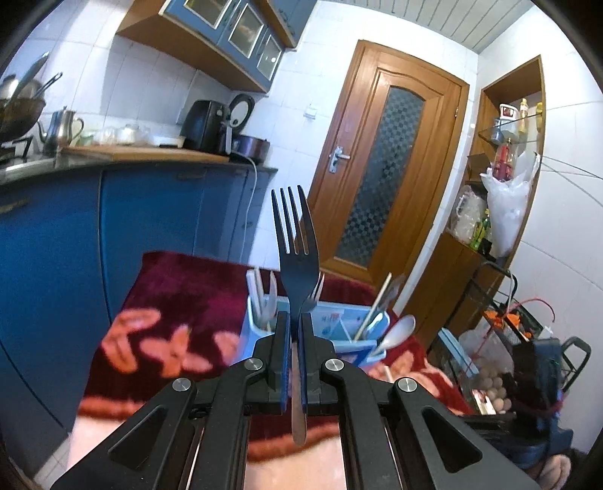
Depth-wise, which is further back, pixel column 444, row 244 or pixel column 143, row 305?

Pixel column 444, row 244, by depth.

How far apart are pixel column 448, row 264 and pixel column 395, row 417 in real space, point to point?

Somewhere around 131.2 centimetres.

How far back from the lens is pixel column 395, row 417?

Estimated at 5.8 centimetres.

Length of the straight line joining pixel column 215, row 148 and pixel column 143, row 305?

Roughly 98.2 centimetres in a straight line.

Let me know the depth of pixel column 293, row 323.

That's 11.5 centimetres.

Quick one: depth of pixel column 448, row 264?

109.2 centimetres or so.

How far away does pixel column 278, row 104 sit from the point where this was shot?

Approximately 135.1 centimetres.

